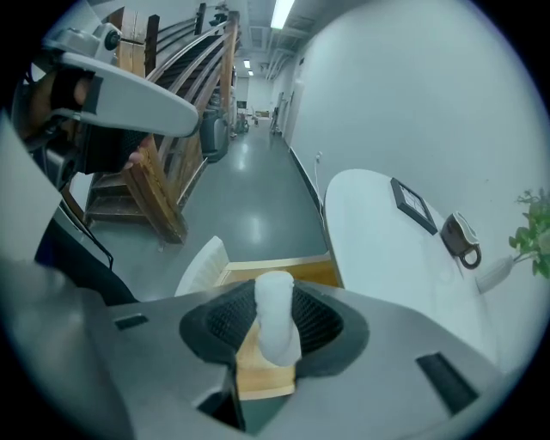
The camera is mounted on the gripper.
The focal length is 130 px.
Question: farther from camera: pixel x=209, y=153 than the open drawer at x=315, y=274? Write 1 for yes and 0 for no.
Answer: 1

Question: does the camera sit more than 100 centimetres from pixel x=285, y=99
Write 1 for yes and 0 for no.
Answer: 1

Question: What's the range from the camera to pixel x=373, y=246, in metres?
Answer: The camera is 0.126 metres from pixel x=373, y=246.

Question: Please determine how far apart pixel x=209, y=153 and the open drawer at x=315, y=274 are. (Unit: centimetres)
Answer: Close to 186.3 centimetres.

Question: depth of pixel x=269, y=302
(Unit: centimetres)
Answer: The depth is 8.9 centimetres.

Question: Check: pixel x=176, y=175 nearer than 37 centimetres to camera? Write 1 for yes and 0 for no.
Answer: 0

